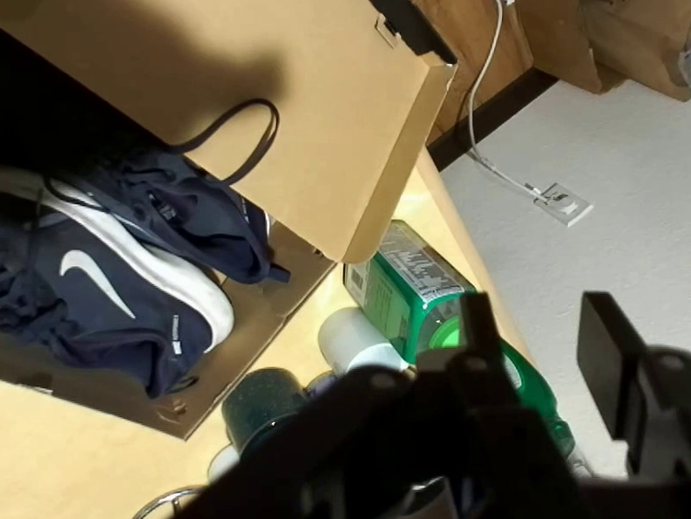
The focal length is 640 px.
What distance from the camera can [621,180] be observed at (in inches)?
54.18

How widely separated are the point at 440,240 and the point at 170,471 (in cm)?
42.7

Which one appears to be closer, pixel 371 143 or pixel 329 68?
pixel 329 68

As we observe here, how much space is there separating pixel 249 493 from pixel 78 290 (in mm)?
453

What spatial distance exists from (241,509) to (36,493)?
2.433 ft

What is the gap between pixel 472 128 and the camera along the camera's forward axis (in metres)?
1.756

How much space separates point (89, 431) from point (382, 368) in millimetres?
677

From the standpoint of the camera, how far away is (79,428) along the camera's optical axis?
0.711 meters

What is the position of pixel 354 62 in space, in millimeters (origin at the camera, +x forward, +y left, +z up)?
(600, -9, 184)

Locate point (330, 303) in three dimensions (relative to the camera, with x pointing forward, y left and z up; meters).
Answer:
(0.758, 0.016, -0.052)

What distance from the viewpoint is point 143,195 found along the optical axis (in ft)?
1.738

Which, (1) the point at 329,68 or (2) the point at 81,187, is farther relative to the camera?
(1) the point at 329,68

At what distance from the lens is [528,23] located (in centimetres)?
167.0

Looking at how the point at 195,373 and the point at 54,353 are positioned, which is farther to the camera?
the point at 195,373

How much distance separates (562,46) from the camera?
1607 millimetres

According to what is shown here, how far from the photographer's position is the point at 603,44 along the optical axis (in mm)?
1538

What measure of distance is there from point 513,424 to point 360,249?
526mm

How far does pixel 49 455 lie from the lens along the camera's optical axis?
0.712 metres

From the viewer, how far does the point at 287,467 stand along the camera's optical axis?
3.82 inches

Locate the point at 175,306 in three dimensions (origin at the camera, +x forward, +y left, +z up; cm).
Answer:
(53.6, 13.5, -3.8)

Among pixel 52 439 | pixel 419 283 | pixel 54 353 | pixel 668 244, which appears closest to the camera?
pixel 54 353

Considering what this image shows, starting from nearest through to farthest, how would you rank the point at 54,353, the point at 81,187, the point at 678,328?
1. the point at 81,187
2. the point at 54,353
3. the point at 678,328

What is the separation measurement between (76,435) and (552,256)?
0.997 m
